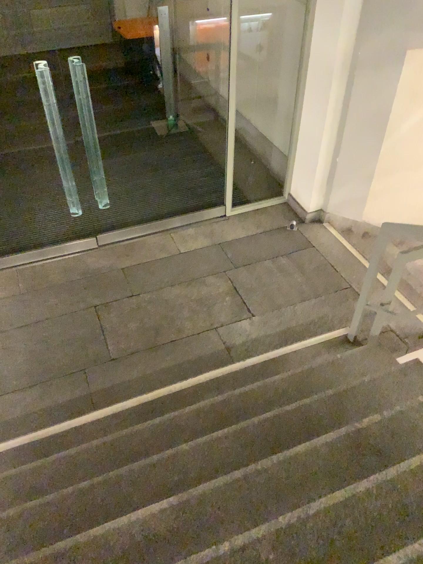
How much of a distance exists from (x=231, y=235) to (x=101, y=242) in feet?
3.85

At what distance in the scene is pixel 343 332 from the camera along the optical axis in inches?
126

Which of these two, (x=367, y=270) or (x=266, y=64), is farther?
(x=266, y=64)

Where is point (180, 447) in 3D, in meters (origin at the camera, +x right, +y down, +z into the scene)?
(-0.15, 0.85, 2.31)

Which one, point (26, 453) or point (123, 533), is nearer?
point (123, 533)

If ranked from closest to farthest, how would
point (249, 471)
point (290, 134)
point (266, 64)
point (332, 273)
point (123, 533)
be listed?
point (123, 533) → point (249, 471) → point (332, 273) → point (290, 134) → point (266, 64)

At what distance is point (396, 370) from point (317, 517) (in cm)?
123

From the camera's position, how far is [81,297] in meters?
3.68

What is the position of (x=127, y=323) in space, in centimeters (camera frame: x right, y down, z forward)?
(-62, 36, 348)

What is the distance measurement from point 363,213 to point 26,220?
10.8 ft

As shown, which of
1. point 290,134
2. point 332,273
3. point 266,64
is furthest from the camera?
point 266,64

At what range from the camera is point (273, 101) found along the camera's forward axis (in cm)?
475

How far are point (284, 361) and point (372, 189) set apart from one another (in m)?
2.42

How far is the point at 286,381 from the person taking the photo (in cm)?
275

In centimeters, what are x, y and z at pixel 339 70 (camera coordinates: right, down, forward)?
(97, -154, 351)

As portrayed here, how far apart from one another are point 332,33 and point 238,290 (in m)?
2.03

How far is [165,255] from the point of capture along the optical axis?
4062mm

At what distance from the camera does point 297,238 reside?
14.0ft

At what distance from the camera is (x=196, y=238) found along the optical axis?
4254 millimetres

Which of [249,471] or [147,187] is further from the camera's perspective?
[147,187]

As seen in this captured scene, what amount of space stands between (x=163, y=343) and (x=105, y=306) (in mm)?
596

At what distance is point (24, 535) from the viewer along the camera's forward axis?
187cm

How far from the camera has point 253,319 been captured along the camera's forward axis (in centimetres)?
350
